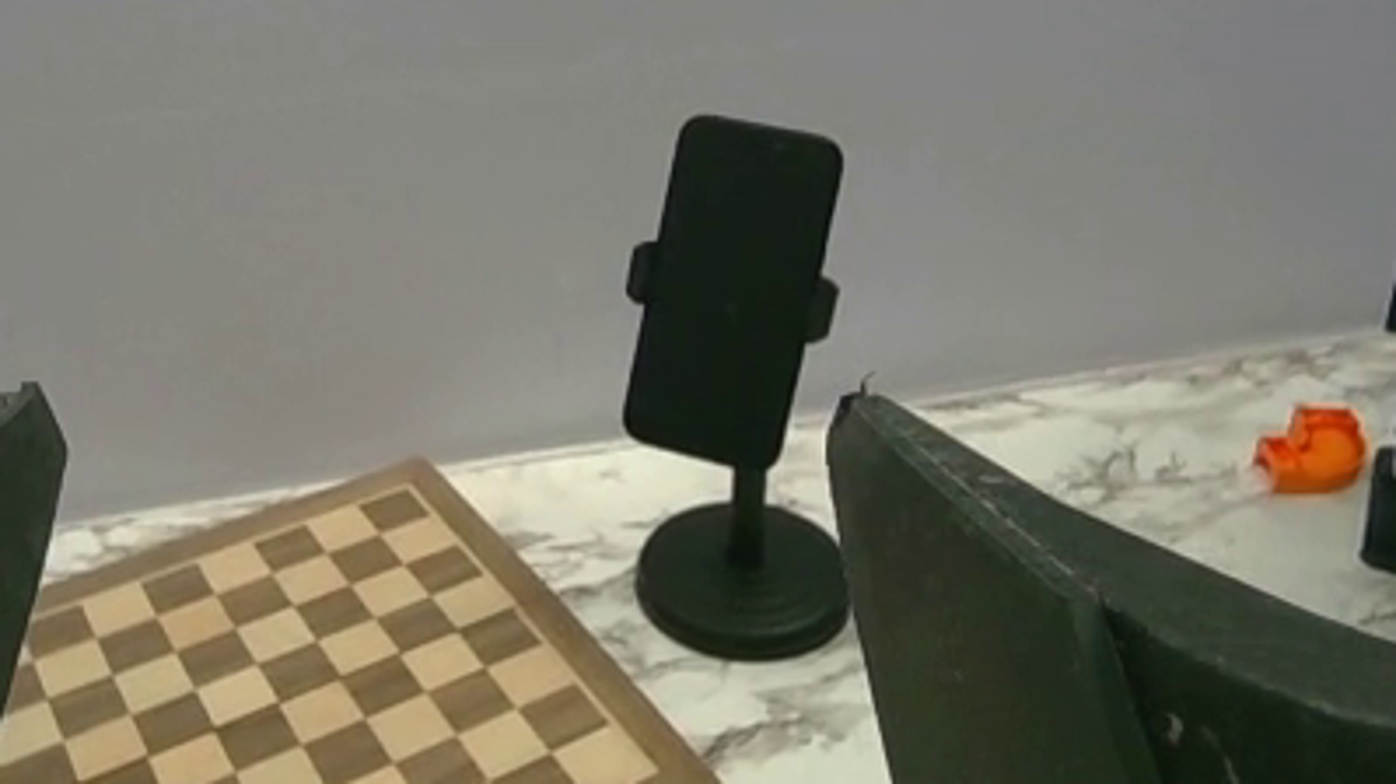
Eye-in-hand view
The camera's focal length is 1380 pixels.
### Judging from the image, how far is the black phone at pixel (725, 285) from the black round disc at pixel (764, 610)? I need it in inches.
around 7.6 inches

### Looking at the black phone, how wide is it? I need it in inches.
around 3.2 inches

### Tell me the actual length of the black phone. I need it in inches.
around 5.7 inches

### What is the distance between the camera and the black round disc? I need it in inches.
around 26.7 inches

